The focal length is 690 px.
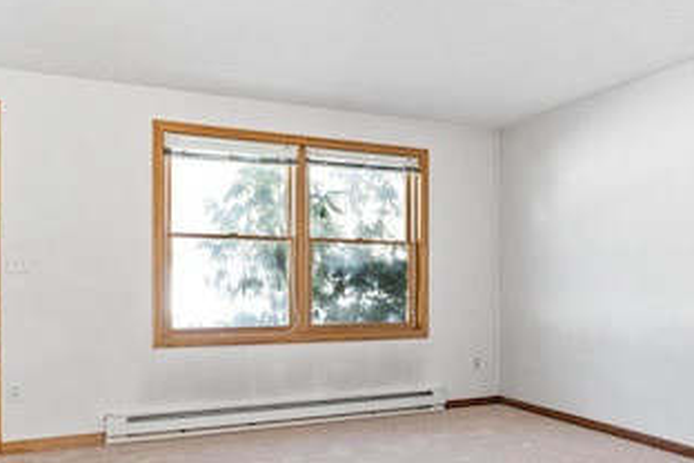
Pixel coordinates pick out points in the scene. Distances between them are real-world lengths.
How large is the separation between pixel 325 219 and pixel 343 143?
61 cm

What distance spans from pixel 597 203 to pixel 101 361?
360cm

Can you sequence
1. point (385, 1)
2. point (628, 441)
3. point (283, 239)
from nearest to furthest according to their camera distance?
1. point (385, 1)
2. point (628, 441)
3. point (283, 239)

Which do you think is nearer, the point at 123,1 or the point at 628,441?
the point at 123,1

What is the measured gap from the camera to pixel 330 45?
4035 mm

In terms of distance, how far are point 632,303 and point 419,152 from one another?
2187 mm

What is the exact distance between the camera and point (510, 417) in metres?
5.22

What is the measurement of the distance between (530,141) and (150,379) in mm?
3464

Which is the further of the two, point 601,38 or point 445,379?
point 445,379

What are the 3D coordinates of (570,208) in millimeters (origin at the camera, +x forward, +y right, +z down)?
(5097, 1706, -172)

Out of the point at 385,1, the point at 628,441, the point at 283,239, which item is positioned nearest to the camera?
the point at 385,1

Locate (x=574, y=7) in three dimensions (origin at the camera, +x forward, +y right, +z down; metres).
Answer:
(3.38, 1.13, -1.09)

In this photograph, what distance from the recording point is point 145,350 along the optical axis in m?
4.83

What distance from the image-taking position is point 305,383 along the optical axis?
206 inches

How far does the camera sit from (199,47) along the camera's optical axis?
13.6ft

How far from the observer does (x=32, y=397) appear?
4.54 m

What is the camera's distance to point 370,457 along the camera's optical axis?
13.4ft

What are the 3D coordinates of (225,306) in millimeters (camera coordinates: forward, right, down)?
(5171, -878, 564)

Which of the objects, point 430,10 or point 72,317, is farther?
point 72,317

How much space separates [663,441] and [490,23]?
2768 millimetres

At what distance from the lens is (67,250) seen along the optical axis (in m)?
4.71

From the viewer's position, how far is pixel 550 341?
5249 mm

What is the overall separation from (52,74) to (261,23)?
5.78 ft
